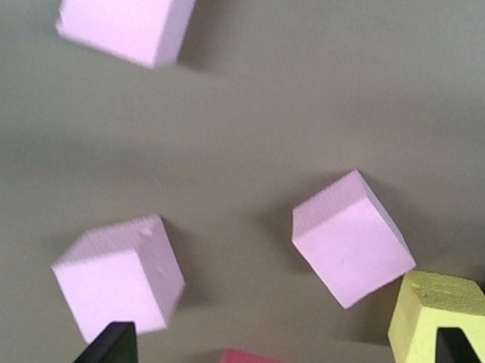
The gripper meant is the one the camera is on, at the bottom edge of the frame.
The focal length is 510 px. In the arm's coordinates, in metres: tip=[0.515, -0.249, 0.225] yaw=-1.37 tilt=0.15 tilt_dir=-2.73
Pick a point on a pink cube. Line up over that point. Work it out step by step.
Pink cube: at (119, 277)
Going straight down, the gripper lands at: (295, 170)
Error right in the image ≈ -0.120 m
Error up in the image ≈ -0.055 m
Image right, in the arm's axes = (cos(yaw), sin(yaw)) = (cos(-1.37), sin(-1.37)) = (0.199, -0.980)
Image up, in the arm's axes = (-sin(yaw), cos(yaw)) = (0.980, 0.199)
Move = error right × image right + error up × image up = -0.120 × (0.199, -0.980) + (-0.055) × (0.980, 0.199) = (-0.078, 0.107) m
New position = tip + move = (0.515, -0.249) + (-0.078, 0.107) = (0.437, -0.142) m
Distance to move = √((-0.078)² + 0.107²) = 0.132 m
Already lined up (within 0.02 m)? 0.132 ≥ 0.02, so no
